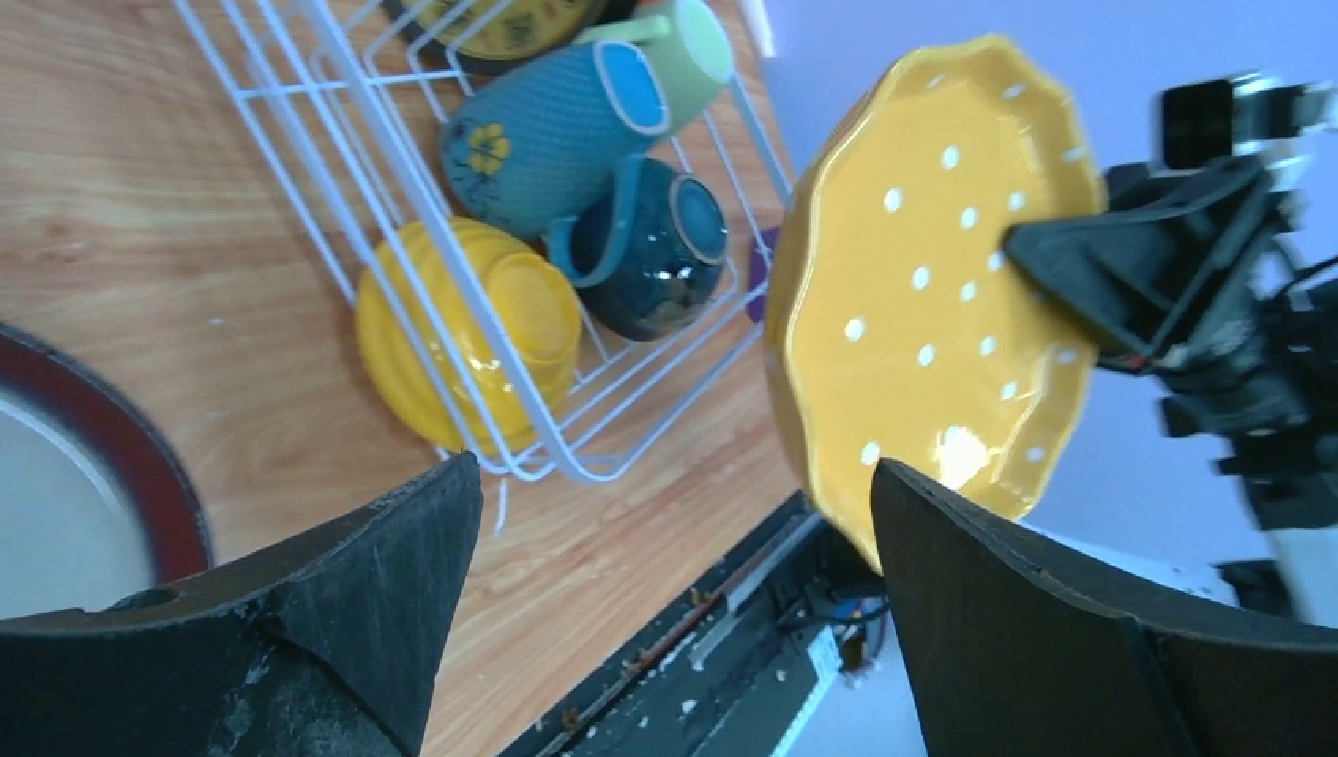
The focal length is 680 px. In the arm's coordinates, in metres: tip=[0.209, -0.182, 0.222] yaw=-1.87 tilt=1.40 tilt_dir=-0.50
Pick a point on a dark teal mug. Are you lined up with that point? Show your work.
Dark teal mug: at (655, 268)
Going straight down, the gripper lands at: (278, 562)
Gap right in the picture ≈ 0.138 m
Gap up in the picture ≈ 0.180 m
Picture right, in the arm's axes = (cos(yaw), sin(yaw)) = (cos(-1.87), sin(-1.87)) = (-0.295, -0.956)
Picture up, in the arm's axes = (-sin(yaw), cos(yaw)) = (0.956, -0.295)
Move = gap right × picture right + gap up × picture up = 0.138 × (-0.295, -0.956) + 0.180 × (0.956, -0.295) = (0.131, -0.185) m
Goal = tip + move = (0.209, -0.182) + (0.131, -0.185) = (0.340, -0.367) m
Length of the move = √(0.131² + (-0.185)²) = 0.227 m
Lined up (within 0.02 m)? 0.227 ≥ 0.02, so no
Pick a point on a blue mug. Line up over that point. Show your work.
Blue mug: at (545, 134)
Going straight down, the gripper lands at: (278, 562)
Gap right in the picture ≈ 0.037 m
Gap up in the picture ≈ 0.197 m
Picture right, in the arm's axes = (cos(yaw), sin(yaw)) = (cos(-1.87), sin(-1.87)) = (-0.295, -0.956)
Picture up, in the arm's axes = (-sin(yaw), cos(yaw)) = (0.956, -0.295)
Move = gap right × picture right + gap up × picture up = 0.037 × (-0.295, -0.956) + 0.197 × (0.956, -0.295) = (0.177, -0.093) m
Goal = tip + move = (0.209, -0.182) + (0.177, -0.093) = (0.386, -0.275) m
Length of the move = √(0.177² + (-0.093)²) = 0.200 m
Already lined up (within 0.02 m)? 0.200 ≥ 0.02, so no
